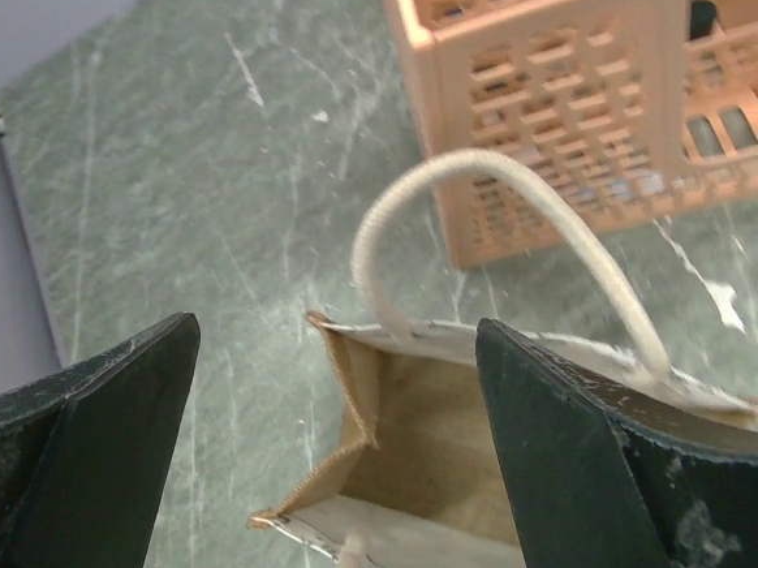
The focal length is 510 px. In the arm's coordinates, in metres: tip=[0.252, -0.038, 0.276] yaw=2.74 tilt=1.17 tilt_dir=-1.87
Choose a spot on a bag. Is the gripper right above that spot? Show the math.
Bag: at (409, 493)
Where the gripper would land: (425, 382)
Gap right in the picture ~ -0.014 m
Gap up in the picture ~ -0.080 m
Picture right, in the arm's axes = (cos(yaw), sin(yaw)) = (cos(2.74), sin(2.74)) = (-0.920, 0.391)
Picture up, in the arm's axes = (-sin(yaw), cos(yaw)) = (-0.391, -0.920)
Move = gap right * picture right + gap up * picture up = -0.014 * (-0.920, 0.391) + (-0.080) * (-0.391, -0.920) = (0.044, 0.068) m
Goal = tip + move = (0.252, -0.038) + (0.044, 0.068) = (0.296, 0.030) m
Length of the move = sqrt(0.044**2 + 0.068**2) = 0.081 m
Lined up (within 0.02 m)? 0.081 >= 0.02, so no
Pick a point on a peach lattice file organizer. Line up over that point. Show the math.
Peach lattice file organizer: at (547, 56)
Where the gripper would land: (425, 382)
Gap right in the picture ~ 0.069 m
Gap up in the picture ~ 0.097 m
Picture right, in the arm's axes = (cos(yaw), sin(yaw)) = (cos(2.74), sin(2.74)) = (-0.920, 0.391)
Picture up, in the arm's axes = (-sin(yaw), cos(yaw)) = (-0.391, -0.920)
Move = gap right * picture right + gap up * picture up = 0.069 * (-0.920, 0.391) + 0.097 * (-0.391, -0.920) = (-0.101, -0.062) m
Goal = tip + move = (0.252, -0.038) + (-0.101, -0.062) = (0.151, -0.100) m
Length of the move = sqrt((-0.101)**2 + (-0.062)**2) = 0.119 m
Already lined up (within 0.02 m)? 0.119 >= 0.02, so no
